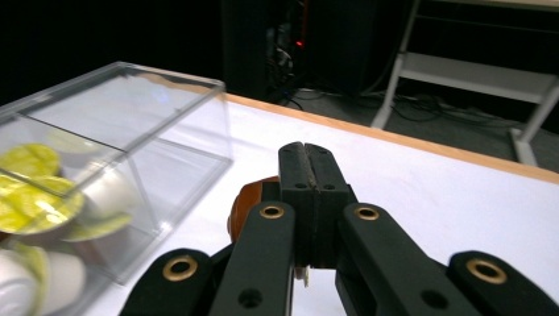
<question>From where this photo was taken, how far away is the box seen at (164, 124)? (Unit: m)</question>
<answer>0.242m</answer>
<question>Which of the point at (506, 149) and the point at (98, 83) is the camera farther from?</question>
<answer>the point at (506, 149)</answer>
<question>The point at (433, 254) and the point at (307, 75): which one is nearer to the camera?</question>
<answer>the point at (433, 254)</answer>
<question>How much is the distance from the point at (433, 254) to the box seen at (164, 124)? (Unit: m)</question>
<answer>0.276m</answer>
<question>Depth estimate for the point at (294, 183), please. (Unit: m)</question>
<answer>0.085m</answer>
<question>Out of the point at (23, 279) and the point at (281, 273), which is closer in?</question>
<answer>the point at (281, 273)</answer>
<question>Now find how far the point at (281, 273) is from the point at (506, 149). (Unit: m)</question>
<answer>1.935m</answer>
